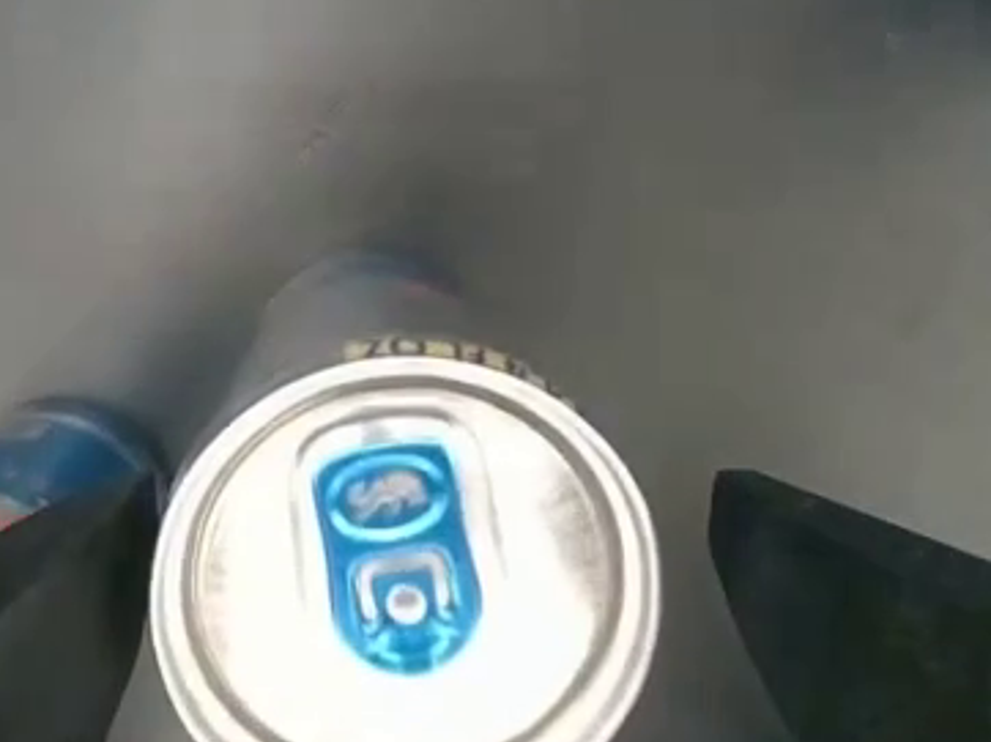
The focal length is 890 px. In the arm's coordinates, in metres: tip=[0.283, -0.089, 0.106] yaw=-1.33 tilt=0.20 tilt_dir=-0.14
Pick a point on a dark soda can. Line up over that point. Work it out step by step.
Dark soda can: at (61, 450)
Spot straight below the gripper: (450, 514)
Gap right in the picture: about -0.071 m
Gap up in the picture: about -0.014 m, ignoring height (the point only appears above the landing spot because of the viewpoint)
Picture right, in the arm's axes = (cos(yaw), sin(yaw)) = (cos(-1.33), sin(-1.33)) = (0.238, -0.971)
Picture up, in the arm's axes = (-sin(yaw), cos(yaw)) = (0.971, 0.238)
Move = gap right * picture right + gap up * picture up = -0.071 * (0.238, -0.971) + (-0.014) * (0.971, 0.238) = (-0.030, 0.066) m
Target = tip + move = (0.283, -0.089) + (-0.030, 0.066) = (0.253, -0.023) m
Length of the move = sqrt((-0.030)^2 + 0.066^2) = 0.072 m
Already lined up (within 0.02 m)? 0.072 >= 0.02, so no
